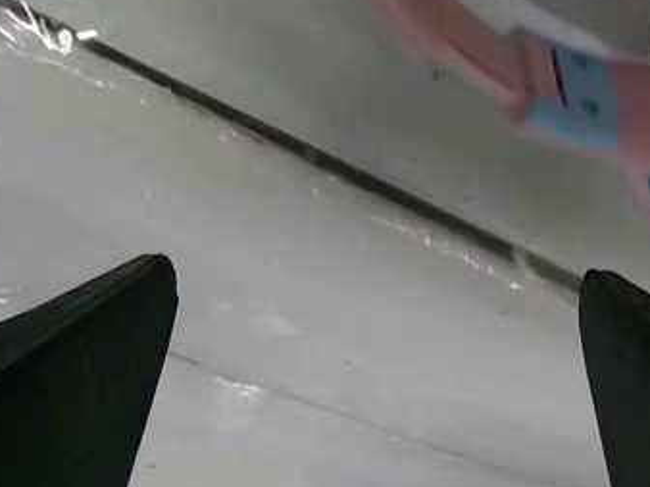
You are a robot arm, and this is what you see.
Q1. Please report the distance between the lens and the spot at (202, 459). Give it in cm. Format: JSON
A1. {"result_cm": 44.6}

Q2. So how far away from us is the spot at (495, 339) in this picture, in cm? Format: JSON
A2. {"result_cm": 28.8}

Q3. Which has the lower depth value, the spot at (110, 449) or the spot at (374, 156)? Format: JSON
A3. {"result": "spot at (110, 449)"}

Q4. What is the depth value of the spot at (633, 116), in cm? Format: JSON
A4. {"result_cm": 15.9}

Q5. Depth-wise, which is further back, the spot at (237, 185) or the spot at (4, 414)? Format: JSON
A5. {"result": "spot at (237, 185)"}

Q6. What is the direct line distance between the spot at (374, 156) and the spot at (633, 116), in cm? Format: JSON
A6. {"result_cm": 8.4}

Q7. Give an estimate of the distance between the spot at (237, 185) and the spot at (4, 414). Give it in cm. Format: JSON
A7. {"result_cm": 14.9}

